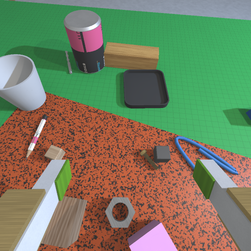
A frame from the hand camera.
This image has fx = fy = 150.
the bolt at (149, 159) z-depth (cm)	26.9
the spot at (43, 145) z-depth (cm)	28.5
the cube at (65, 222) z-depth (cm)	18.5
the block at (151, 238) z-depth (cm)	18.3
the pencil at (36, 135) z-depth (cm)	28.5
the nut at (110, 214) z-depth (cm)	21.8
